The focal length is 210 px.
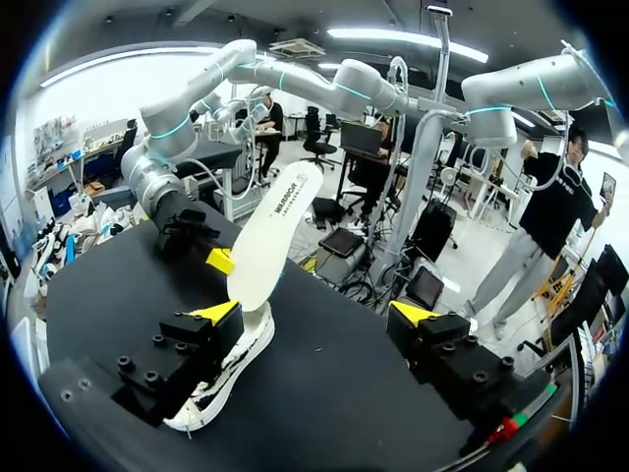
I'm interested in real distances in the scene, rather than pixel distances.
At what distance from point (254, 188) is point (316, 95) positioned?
60.28 inches

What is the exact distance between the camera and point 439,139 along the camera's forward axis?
30.46 inches

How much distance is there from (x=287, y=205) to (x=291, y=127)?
18.425 feet

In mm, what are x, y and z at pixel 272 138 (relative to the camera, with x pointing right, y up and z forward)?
(-554, 1177, 2406)

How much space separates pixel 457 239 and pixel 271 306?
2737mm

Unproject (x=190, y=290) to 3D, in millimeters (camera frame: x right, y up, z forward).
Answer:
(-252, -119, 348)

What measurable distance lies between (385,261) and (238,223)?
4.583 feet

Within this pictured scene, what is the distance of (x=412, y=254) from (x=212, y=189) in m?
1.938

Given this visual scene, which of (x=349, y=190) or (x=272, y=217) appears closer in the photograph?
(x=272, y=217)

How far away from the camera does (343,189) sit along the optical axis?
113.85 inches

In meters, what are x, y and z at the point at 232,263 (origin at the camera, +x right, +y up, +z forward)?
(-0.121, -0.046, 0.279)

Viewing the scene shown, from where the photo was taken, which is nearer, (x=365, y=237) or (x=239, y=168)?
(x=365, y=237)

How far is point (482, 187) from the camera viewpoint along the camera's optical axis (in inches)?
112.32

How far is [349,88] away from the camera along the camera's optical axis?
1.522 ft

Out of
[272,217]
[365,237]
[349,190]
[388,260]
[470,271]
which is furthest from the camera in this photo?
[349,190]

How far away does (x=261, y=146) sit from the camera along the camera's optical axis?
2.312m

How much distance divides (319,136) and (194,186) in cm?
251.0

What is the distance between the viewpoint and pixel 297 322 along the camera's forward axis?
0.340m

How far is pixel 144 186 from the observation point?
0.283 m

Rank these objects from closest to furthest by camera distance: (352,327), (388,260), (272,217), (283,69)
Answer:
(272,217) → (352,327) → (283,69) → (388,260)

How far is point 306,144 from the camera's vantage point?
3522 mm

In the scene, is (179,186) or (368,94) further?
(368,94)

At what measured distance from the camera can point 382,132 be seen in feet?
4.724
